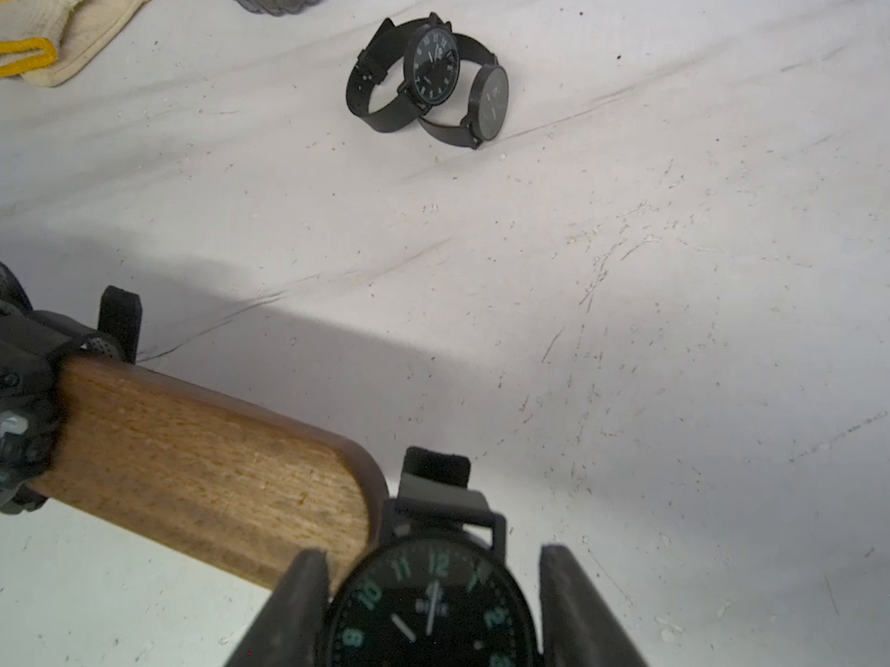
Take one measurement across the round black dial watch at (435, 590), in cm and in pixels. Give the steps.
True size: about 3.4 cm
Edge pixels: (339, 590), (520, 590)
Size in the image = 520 - 339 = 181 px
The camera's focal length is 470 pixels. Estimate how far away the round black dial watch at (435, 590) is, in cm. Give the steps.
Depth = focal length * true size / size in the image = 470 * 3.4 / 181 = 8.8 cm
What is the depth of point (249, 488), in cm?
16.0
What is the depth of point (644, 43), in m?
0.32
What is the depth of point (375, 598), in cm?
8.8
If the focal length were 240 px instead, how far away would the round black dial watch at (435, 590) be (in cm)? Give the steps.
Depth = focal length * true size / size in the image = 240 * 3.4 / 181 = 4.5 cm
